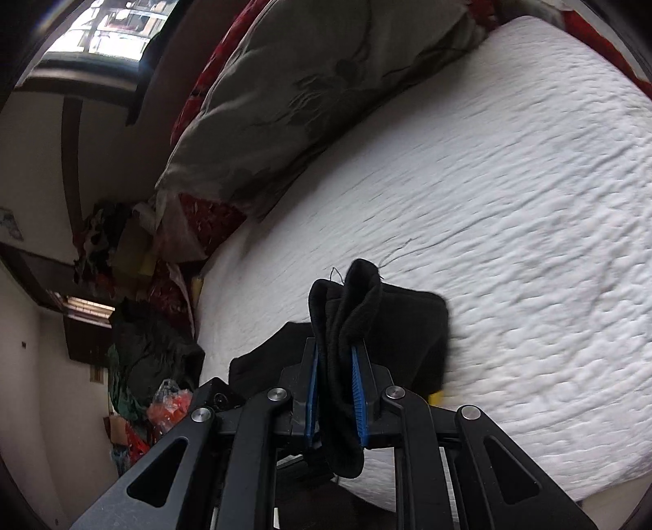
<question>Can you tell how far the grey flowered pillow at (x=293, y=94) is from the camera?</question>
<answer>Roughly 29.3 centimeters from the viewpoint.</answer>
<question>Can you tell how far the spot at pixel (x=295, y=312) is from the camera?</question>
<answer>Roughly 38.5 centimeters from the viewpoint.</answer>
<question>Can you tell how far the pants at (x=346, y=309) is from the camera?</question>
<answer>Roughly 12.3 centimeters from the viewpoint.</answer>
<question>Can you tell how far the mattress at (x=509, y=203) is from the camera?</question>
<answer>Roughly 18.4 centimeters from the viewpoint.</answer>
<question>Can you tell how far the spot at pixel (x=296, y=177) is from the camera?</question>
<answer>Roughly 46.3 centimeters from the viewpoint.</answer>
<question>Can you tell how far the spot at pixel (x=457, y=339) is from the camera?</question>
<answer>Roughly 20.3 centimeters from the viewpoint.</answer>
